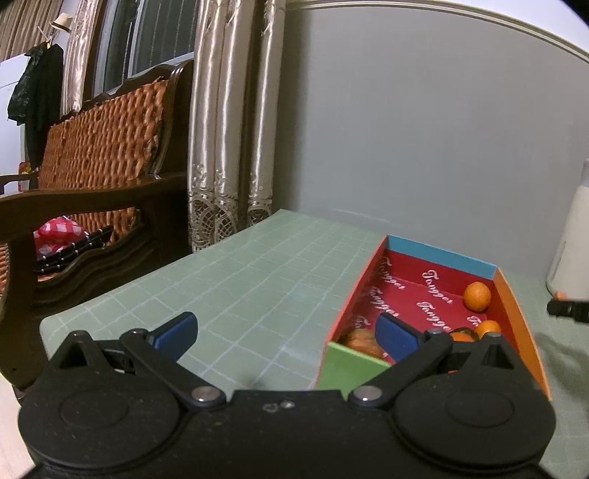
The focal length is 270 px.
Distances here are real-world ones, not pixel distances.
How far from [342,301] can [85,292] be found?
0.548 metres

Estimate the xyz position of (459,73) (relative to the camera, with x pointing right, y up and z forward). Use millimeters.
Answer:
(344, 357, 389)

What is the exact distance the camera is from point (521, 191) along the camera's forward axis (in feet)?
1.305

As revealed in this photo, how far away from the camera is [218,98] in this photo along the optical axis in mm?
504

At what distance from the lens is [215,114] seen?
52.4 cm

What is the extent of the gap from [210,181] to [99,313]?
405 mm

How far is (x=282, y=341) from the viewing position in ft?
0.768

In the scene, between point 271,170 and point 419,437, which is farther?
point 271,170

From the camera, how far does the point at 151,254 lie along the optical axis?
0.645 metres

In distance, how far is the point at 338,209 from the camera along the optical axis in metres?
0.615

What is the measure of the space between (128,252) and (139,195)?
0.538ft

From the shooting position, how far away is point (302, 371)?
202mm

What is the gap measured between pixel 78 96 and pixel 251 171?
4.806 feet

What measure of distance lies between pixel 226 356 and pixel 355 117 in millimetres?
528

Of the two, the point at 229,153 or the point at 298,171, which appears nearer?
the point at 229,153

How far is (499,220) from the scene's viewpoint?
0.441 meters

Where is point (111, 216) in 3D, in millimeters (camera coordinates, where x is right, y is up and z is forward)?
(-517, 100, 675)

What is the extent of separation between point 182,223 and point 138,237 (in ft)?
0.403

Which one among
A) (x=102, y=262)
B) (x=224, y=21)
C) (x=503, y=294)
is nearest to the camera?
(x=503, y=294)

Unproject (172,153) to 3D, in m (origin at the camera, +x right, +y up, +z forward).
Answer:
(-0.297, 0.244, 0.621)

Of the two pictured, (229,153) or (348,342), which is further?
(229,153)

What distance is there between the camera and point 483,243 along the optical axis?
1.547 ft

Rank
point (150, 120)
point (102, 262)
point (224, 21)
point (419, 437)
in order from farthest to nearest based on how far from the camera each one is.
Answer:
point (150, 120)
point (102, 262)
point (224, 21)
point (419, 437)
